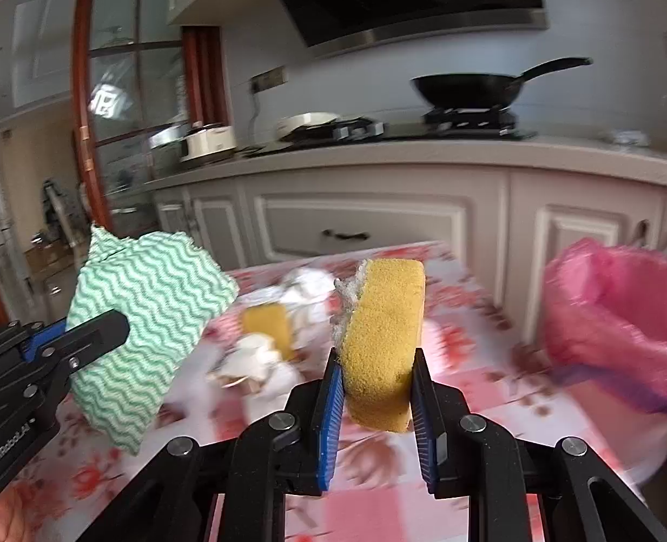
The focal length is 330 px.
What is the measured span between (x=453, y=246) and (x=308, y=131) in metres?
0.614

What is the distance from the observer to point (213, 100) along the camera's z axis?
5.499 feet

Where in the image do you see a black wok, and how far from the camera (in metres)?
(467, 86), 0.646 metres

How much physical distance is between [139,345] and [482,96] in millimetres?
811

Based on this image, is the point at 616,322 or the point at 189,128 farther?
the point at 189,128

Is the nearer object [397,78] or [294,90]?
[397,78]

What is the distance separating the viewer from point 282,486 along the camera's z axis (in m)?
0.067

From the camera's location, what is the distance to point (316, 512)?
0.202 metres

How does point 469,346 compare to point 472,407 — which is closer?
point 472,407

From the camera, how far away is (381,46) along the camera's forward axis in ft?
3.491

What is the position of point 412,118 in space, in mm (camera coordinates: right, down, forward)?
(280, -568, 1123)

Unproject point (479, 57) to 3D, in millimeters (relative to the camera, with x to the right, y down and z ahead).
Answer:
(463, -728, 877)

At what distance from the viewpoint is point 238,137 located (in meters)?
1.739

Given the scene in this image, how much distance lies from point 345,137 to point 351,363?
77.9 centimetres

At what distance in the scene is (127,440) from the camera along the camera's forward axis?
0.449ft

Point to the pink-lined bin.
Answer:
(642, 332)

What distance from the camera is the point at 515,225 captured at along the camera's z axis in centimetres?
54.2

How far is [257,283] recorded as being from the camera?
592mm

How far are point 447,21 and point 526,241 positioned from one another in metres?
0.803

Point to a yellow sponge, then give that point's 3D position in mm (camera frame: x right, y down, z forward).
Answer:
[385,332], at (18, 21, 113)
